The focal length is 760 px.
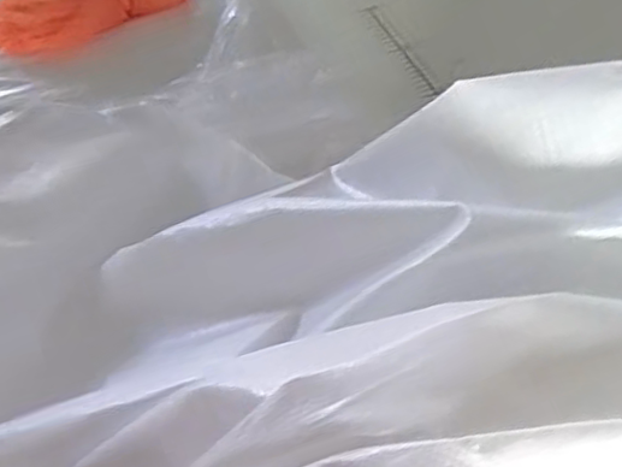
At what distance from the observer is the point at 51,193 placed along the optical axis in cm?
66.4

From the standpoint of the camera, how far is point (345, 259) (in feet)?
1.490

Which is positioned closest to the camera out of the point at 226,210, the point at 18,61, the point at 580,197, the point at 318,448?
the point at 318,448

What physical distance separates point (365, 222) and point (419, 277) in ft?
0.200

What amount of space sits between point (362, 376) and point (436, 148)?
0.182 meters

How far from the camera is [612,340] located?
1.013ft

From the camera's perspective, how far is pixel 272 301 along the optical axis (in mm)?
503

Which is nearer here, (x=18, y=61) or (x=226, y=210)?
(x=226, y=210)

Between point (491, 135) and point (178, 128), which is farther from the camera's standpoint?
point (178, 128)

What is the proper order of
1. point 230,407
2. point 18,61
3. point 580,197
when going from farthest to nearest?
point 18,61, point 580,197, point 230,407

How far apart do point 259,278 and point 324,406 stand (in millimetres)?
218

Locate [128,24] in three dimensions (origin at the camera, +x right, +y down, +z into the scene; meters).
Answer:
(-0.226, -0.257, 0.947)

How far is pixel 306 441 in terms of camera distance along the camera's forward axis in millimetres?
297

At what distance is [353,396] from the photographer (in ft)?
0.954

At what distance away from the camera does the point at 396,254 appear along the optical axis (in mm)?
426

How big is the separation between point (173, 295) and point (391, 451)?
312 mm

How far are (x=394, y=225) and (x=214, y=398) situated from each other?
0.137 metres

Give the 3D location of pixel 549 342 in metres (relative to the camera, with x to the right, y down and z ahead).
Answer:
(0.094, 0.043, 0.301)

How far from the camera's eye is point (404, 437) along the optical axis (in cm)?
27.3

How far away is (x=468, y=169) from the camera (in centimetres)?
42.5

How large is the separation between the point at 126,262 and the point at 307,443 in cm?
32.9

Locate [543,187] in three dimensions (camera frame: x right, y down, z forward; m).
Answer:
(0.124, -0.025, 0.411)

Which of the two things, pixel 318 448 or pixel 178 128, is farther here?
pixel 178 128
